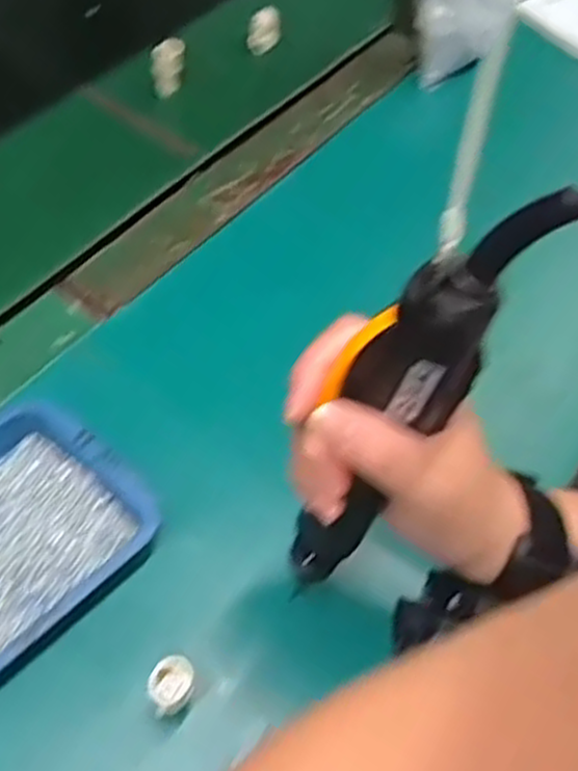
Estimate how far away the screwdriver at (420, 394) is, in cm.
32.6
